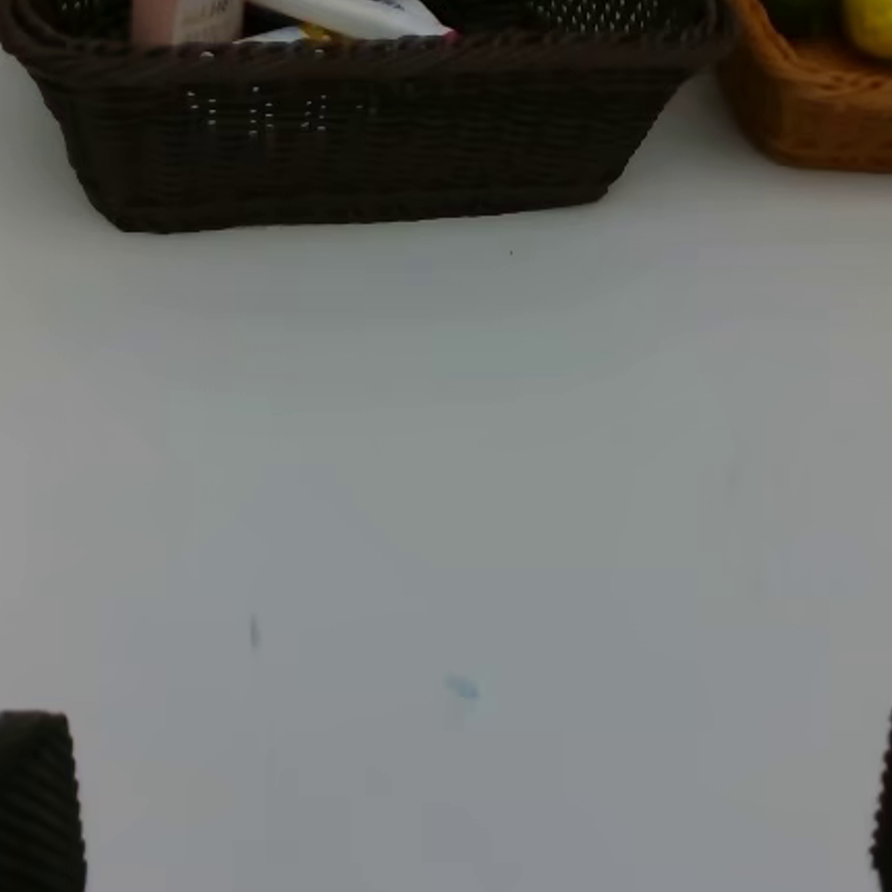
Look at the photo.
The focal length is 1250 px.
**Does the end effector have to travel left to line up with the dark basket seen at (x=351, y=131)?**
Yep

